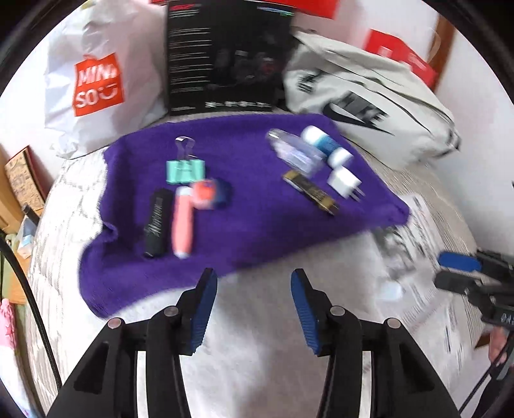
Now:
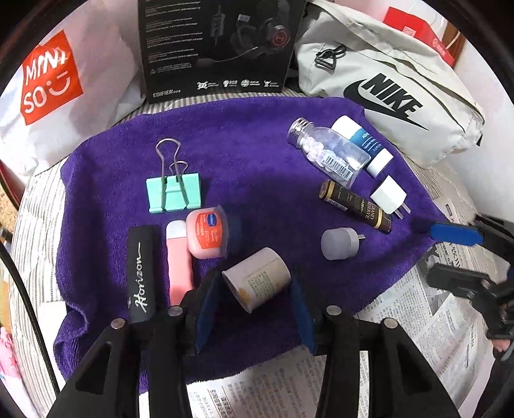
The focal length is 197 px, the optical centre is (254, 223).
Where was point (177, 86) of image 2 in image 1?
[191, 104]
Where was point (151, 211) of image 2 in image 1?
[168, 181]
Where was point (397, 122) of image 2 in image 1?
[366, 131]
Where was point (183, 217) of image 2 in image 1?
[190, 185]
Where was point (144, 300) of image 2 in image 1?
[159, 229]
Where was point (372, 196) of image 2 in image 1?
[330, 183]
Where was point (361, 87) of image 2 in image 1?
[333, 103]
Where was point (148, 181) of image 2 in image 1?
[168, 162]
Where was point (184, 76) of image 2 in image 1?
[195, 97]
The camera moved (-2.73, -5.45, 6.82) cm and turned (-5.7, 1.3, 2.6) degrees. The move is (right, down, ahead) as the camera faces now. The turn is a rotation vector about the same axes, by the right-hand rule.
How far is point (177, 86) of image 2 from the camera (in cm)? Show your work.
Match in image 1: (191, 104)
Lens distortion: too large to triangulate
Depth ~ 21.1 cm
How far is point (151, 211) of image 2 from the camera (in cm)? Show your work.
Match in image 1: (168, 181)
Lens distortion: too large to triangulate
Depth ~ 13.6 cm
